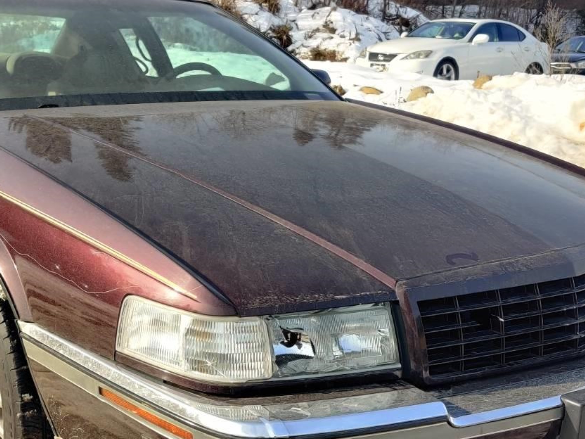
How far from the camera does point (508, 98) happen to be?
21.8 ft

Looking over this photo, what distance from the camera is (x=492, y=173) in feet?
8.15

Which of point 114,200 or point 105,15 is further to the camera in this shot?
point 105,15

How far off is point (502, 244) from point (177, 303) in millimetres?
834

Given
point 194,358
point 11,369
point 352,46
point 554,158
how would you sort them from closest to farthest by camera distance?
point 194,358, point 11,369, point 554,158, point 352,46

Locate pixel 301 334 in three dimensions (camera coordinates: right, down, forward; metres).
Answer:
(0.02, 0.24, 1.62)

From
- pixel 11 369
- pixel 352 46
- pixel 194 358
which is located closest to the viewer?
pixel 194 358

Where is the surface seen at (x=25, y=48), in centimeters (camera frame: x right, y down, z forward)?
(-100, -64, 284)

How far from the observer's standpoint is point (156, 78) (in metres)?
2.98

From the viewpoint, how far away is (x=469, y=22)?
14622 millimetres

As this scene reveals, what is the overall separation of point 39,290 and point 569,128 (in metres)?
5.14

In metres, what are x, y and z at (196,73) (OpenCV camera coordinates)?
(-0.40, -0.60, 3.17)

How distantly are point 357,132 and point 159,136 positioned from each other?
754 mm

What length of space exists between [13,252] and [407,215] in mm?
986

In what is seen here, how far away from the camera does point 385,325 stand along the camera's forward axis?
168 centimetres

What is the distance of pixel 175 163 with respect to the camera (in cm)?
210

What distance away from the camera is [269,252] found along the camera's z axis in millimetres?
1690

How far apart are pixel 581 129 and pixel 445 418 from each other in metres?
4.96

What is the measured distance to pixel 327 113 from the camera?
3.03 meters

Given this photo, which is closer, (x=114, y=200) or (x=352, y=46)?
(x=114, y=200)

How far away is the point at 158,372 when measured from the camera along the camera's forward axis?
1.58 meters

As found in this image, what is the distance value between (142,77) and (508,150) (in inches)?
55.1

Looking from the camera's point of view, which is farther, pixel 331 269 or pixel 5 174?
pixel 5 174
